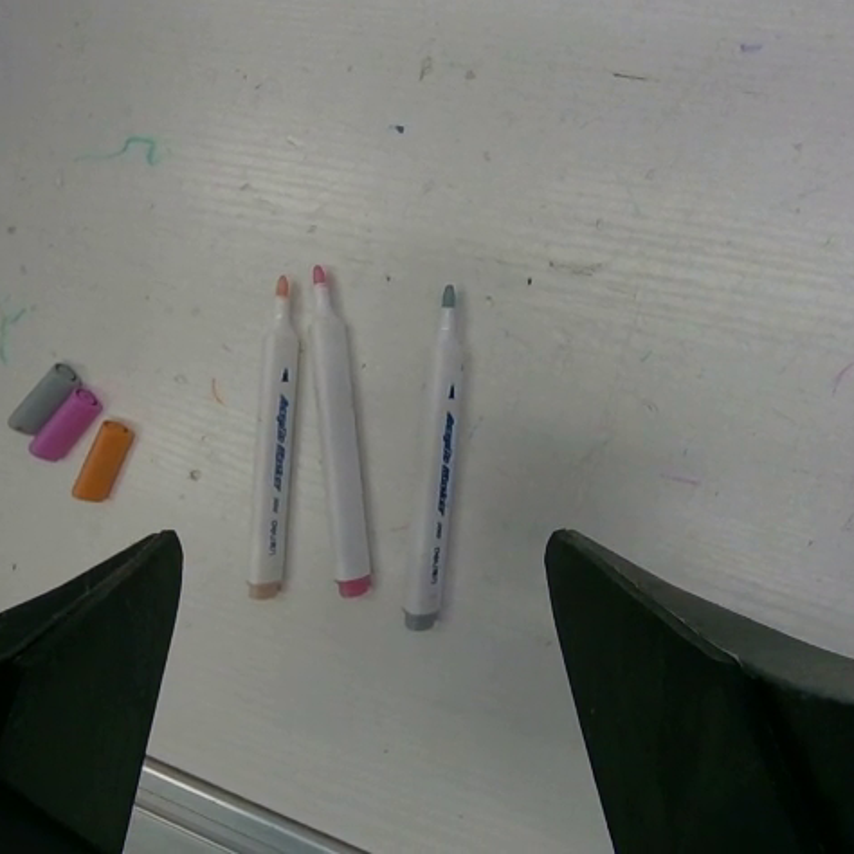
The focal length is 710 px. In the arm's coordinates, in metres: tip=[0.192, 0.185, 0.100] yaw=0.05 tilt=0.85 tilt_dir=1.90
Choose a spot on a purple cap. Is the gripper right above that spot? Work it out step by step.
Purple cap: at (80, 411)
Where the gripper would land: (448, 469)
Offset right in the image ≈ -0.140 m
Offset up in the image ≈ 0.018 m
Image right, in the arm's axes = (cos(yaw), sin(yaw)) = (cos(0.05), sin(0.05)) = (0.999, 0.050)
Image up, in the arm's axes = (-sin(yaw), cos(yaw)) = (-0.050, 0.999)
Move = offset right · image right + offset up · image up = -0.140 · (0.999, 0.050) + 0.018 · (-0.050, 0.999) = (-0.141, 0.011) m
Goal = tip + move = (0.192, 0.185) + (-0.141, 0.011) = (0.051, 0.196) m
Distance to move = √((-0.141)² + 0.011²) = 0.141 m
Lined up (within 0.02 m)? 0.141 ≥ 0.02, so no
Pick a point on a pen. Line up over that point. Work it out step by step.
Pen: at (445, 393)
Where the gripper would land: (448, 469)
Offset right in the image ≈ -0.002 m
Offset up in the image ≈ 0.025 m
Image right, in the arm's axes = (cos(yaw), sin(yaw)) = (cos(0.05), sin(0.05)) = (0.999, 0.050)
Image up, in the arm's axes = (-sin(yaw), cos(yaw)) = (-0.050, 0.999)
Move = offset right · image right + offset up · image up = -0.002 · (0.999, 0.050) + 0.025 · (-0.050, 0.999) = (-0.003, 0.025) m
Goal = tip + move = (0.192, 0.185) + (-0.003, 0.025) = (0.189, 0.210) m
Distance to move = √((-0.003)² + 0.025²) = 0.025 m
Lined up before the move (within 0.02 m)? 0.025 ≥ 0.02, so no
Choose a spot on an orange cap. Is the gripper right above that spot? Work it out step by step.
Orange cap: at (112, 440)
Where the gripper would land: (448, 469)
Offset right in the image ≈ -0.125 m
Offset up in the image ≈ 0.008 m
Image right, in the arm's axes = (cos(yaw), sin(yaw)) = (cos(0.05), sin(0.05)) = (0.999, 0.050)
Image up, in the arm's axes = (-sin(yaw), cos(yaw)) = (-0.050, 0.999)
Move = offset right · image right + offset up · image up = -0.125 · (0.999, 0.050) + 0.008 · (-0.050, 0.999) = (-0.125, 0.002) m
Goal = tip + move = (0.192, 0.185) + (-0.125, 0.002) = (0.067, 0.187) m
Distance to move = √((-0.125)² + 0.002²) = 0.125 m
Lined up (within 0.02 m)? 0.125 ≥ 0.02, so no
